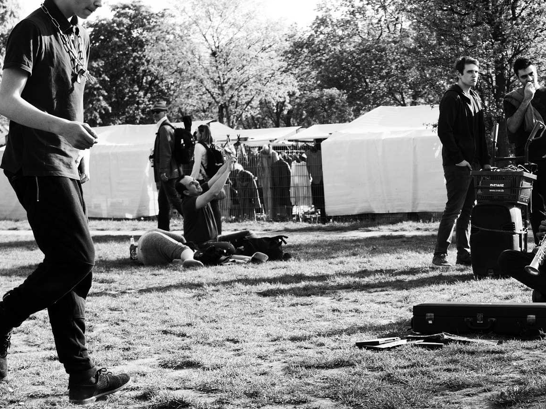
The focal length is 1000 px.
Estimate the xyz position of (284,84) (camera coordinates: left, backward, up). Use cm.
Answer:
(-72, -6063, 726)

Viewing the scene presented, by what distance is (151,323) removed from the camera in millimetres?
7717

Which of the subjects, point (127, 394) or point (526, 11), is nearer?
point (127, 394)

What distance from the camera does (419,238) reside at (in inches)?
638

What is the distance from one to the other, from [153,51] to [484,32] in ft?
136

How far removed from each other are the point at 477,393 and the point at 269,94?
180 ft

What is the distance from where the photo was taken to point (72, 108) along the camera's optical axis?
4755 mm

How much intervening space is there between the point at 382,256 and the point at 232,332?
19.7 feet

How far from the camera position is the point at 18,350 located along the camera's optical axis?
6593mm

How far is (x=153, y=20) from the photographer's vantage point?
62.7 meters

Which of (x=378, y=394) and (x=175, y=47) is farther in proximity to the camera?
(x=175, y=47)

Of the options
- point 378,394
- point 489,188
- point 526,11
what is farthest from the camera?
point 526,11

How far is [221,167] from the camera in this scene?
507 inches

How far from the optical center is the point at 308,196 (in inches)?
949

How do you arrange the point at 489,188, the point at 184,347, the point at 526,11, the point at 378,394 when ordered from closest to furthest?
the point at 378,394 < the point at 184,347 < the point at 489,188 < the point at 526,11

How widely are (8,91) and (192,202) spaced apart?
27.0ft

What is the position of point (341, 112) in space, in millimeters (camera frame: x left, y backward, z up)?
(-4258, -61822, 5687)

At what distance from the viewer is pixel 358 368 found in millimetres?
5591

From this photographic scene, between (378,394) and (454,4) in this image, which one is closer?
(378,394)

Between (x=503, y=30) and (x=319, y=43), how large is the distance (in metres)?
43.1

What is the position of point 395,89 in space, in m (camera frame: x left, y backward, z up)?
(-6.96, -56.62, 6.53)

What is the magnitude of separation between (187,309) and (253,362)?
2551mm

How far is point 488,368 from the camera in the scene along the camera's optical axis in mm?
5480
